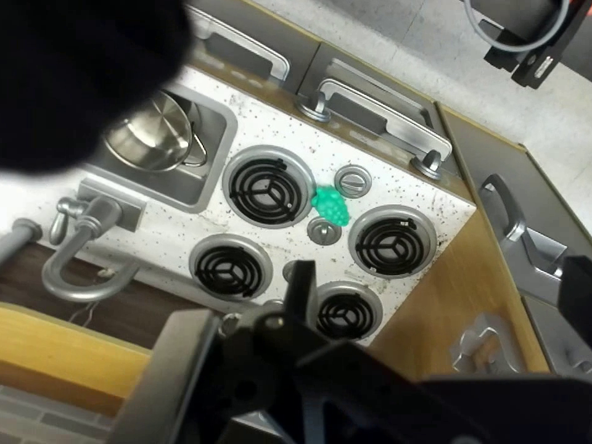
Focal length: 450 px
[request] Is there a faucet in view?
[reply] Yes, there is.
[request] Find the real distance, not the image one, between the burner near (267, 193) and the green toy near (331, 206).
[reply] I get 10.0 cm.
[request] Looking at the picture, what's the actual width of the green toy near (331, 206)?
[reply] Close to 4.2 cm.
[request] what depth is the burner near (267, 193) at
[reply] I'd estimate 65.4 cm.
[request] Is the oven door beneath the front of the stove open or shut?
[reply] The oven door is shut.
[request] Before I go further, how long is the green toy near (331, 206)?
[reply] Looks like 6.9 cm.
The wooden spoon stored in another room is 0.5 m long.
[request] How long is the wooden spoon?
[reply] 0.5 m
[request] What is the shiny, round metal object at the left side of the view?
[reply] It is a metal pot.
